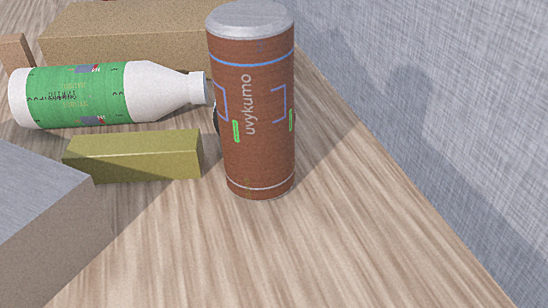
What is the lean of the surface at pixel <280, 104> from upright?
0 degrees
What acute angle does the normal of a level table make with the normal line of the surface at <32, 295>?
90 degrees
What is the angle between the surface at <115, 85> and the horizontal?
48 degrees
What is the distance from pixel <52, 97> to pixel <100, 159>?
4 in
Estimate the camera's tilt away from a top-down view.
52 degrees
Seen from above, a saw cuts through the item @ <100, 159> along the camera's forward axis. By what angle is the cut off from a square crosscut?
3 degrees
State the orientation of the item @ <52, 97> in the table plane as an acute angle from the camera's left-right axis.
4 degrees
